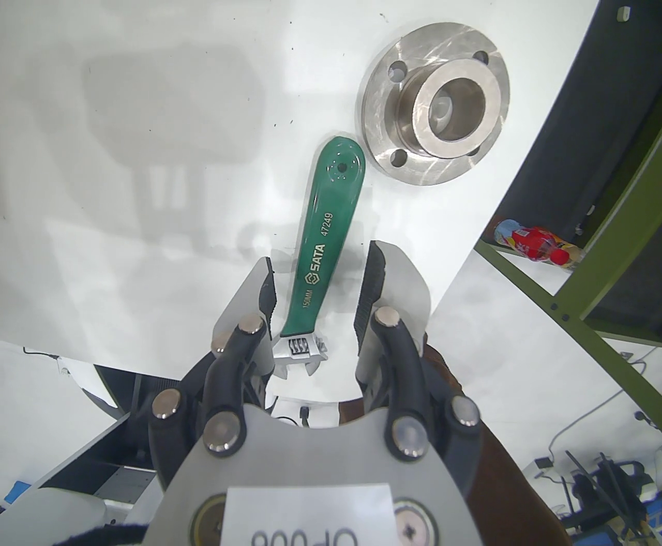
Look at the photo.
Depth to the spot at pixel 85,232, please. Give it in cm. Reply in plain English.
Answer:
The z-distance from the camera to the spot at pixel 85,232 is 13.2 centimeters.
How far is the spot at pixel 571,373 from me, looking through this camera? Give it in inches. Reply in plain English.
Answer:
Looking through the camera, the spot at pixel 571,373 is about 46.4 inches away.
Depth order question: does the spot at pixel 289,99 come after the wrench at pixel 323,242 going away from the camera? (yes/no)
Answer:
no
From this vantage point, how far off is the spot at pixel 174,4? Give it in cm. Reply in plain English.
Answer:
From the lens, the spot at pixel 174,4 is about 8.1 centimeters away.
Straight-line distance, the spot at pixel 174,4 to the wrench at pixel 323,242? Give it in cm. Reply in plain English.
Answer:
From the spot at pixel 174,4 to the wrench at pixel 323,242 it is 10.6 centimeters.
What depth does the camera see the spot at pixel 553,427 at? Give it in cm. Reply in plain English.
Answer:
The spot at pixel 553,427 lies at roughly 147.6 centimeters from the camera.
